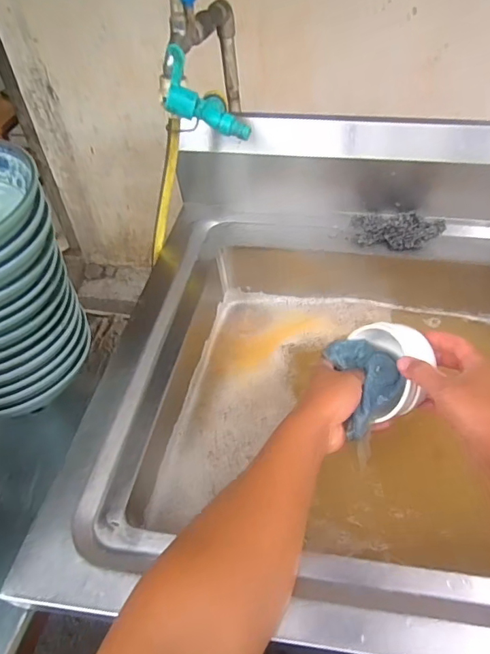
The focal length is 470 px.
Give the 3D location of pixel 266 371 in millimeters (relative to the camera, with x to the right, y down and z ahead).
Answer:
(30, 62, 642)

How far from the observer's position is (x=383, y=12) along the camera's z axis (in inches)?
42.98

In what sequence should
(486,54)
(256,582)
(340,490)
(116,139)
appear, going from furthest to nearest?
(116,139)
(486,54)
(340,490)
(256,582)

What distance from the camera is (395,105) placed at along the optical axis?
119.3cm

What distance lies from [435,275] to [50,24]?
1.152 meters

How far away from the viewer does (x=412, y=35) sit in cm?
109.9

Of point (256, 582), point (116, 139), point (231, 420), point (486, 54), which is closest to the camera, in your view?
point (256, 582)

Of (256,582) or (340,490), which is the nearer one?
(256,582)

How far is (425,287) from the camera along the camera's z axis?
2.537 ft

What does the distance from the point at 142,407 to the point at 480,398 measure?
33.7 cm

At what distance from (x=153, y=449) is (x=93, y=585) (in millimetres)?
141

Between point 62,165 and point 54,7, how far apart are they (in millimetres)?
399

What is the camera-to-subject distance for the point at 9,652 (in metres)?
0.410

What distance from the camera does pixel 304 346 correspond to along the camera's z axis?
66.4cm

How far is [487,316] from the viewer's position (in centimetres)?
67.0

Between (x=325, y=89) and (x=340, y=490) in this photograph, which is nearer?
(x=340, y=490)

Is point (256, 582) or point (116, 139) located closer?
point (256, 582)

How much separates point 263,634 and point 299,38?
1263 mm

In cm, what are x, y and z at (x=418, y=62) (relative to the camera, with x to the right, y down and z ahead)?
(41.4, -62.4, 112.5)

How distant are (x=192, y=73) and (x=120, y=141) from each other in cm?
43.6

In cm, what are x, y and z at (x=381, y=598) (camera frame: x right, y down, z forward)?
(11.1, 22.1, 36.7)

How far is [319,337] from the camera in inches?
26.38

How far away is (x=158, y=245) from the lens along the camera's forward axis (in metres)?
0.669
